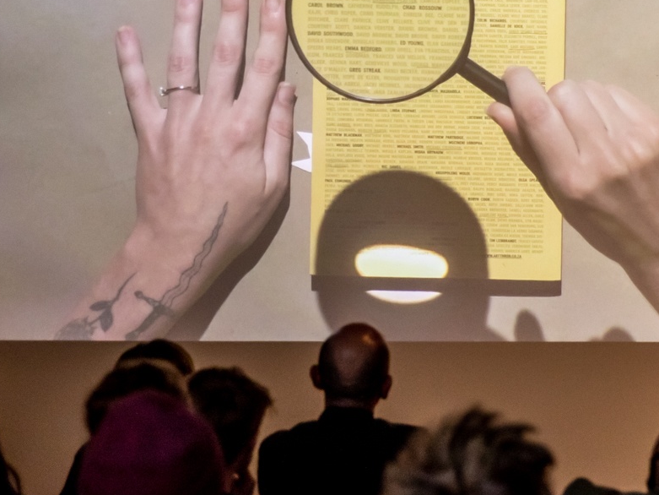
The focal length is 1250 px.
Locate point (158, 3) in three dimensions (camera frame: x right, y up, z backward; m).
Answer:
(-0.63, 0.90, -4.64)

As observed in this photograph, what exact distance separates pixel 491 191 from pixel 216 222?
102 centimetres

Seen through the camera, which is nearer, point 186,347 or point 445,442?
point 445,442

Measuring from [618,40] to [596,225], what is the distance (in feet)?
2.29

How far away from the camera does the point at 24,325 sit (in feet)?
15.6

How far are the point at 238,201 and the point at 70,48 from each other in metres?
0.84

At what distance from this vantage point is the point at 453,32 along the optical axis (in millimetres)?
4027

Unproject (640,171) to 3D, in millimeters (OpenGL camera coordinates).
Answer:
(1142, 277, -4510)

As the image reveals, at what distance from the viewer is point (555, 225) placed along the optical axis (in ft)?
15.0

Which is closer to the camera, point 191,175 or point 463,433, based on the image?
point 463,433

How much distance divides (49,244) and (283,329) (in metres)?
0.91

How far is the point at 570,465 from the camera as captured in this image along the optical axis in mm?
4879

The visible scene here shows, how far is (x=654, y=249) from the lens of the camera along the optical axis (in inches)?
180

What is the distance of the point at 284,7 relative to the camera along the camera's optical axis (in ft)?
15.2

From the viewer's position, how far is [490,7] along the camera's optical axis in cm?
453

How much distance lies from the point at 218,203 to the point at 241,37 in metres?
0.62

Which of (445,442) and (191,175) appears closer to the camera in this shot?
(445,442)

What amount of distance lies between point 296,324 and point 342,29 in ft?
3.82

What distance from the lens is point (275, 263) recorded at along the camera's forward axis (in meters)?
4.71

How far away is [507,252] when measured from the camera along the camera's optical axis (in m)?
4.61

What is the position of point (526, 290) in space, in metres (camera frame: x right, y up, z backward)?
(0.74, -0.16, -4.66)
